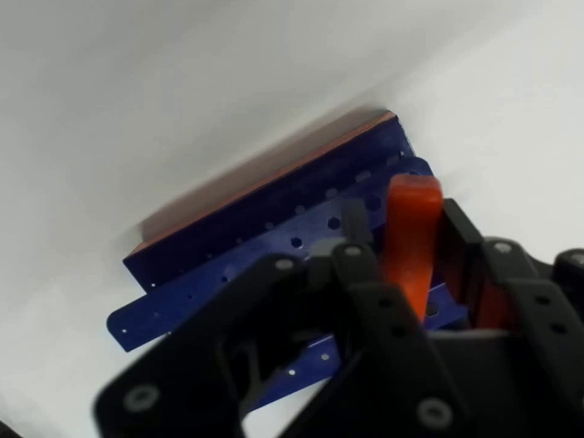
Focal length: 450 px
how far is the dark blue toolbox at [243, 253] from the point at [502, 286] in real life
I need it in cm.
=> It's about 13.3 cm.
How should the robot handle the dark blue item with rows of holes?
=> Approach it slowly and grip it by a solid part, keeping the fingers from catching in the holes.
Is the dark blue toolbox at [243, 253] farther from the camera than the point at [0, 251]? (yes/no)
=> No.
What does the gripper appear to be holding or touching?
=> A small orange block-like object
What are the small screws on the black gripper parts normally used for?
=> Fastening parts together
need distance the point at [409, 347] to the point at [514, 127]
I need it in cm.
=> The distance is about 19.5 cm.
